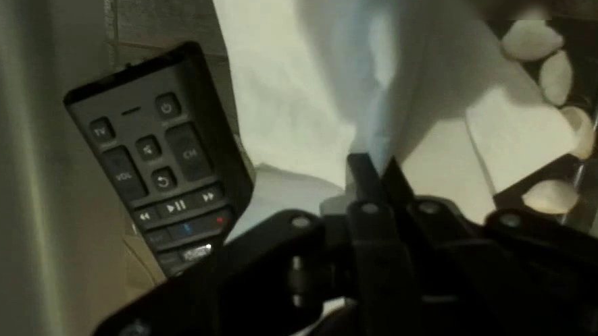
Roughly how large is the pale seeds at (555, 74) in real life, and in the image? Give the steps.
Physical size ≈ 2.1 cm
Opposite edges: (555, 52), (555, 106)
Size in pixels = 106 - 52 = 54 px
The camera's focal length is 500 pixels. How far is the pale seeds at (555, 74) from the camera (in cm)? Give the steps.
Depth = focal length * physical size / size in pixels = 500 * 2.1 / 54 = 19.4 cm
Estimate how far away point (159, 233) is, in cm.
18.7
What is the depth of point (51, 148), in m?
0.237
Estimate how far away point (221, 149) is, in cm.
17.9
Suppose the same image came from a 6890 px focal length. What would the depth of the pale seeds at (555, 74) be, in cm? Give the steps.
Depth = focal length * physical size / size in pixels = 6890 * 2.1 / 54 = 267.9 cm
